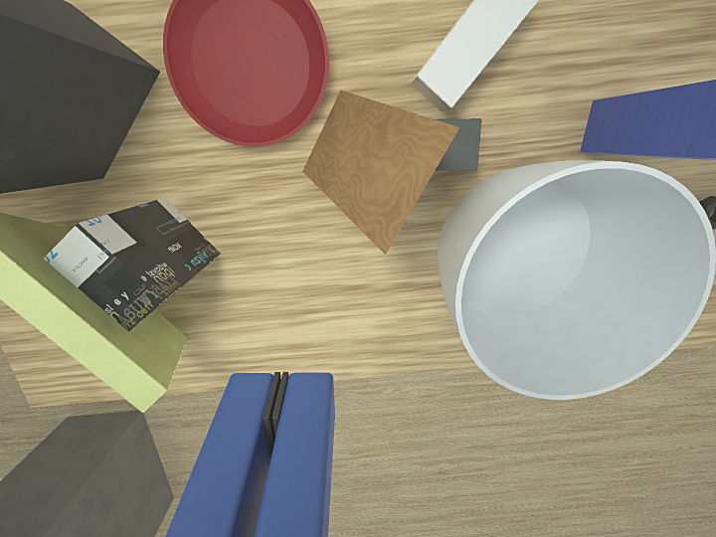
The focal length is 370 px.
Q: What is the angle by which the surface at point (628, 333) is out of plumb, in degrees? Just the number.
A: 3
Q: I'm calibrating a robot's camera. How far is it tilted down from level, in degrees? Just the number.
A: 71
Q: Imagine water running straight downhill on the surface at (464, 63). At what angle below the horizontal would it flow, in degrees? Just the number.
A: 0
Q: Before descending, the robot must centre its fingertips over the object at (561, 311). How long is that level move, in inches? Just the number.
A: 7.2
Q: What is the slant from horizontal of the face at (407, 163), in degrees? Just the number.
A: 63
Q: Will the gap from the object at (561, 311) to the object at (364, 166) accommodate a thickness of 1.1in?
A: Yes.
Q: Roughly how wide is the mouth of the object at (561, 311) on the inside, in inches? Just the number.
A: 6.7
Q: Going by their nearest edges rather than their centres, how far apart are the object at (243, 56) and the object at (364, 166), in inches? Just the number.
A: 0.6
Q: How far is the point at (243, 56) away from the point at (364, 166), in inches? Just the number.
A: 6.1
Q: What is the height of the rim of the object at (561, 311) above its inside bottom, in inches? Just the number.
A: 4.5
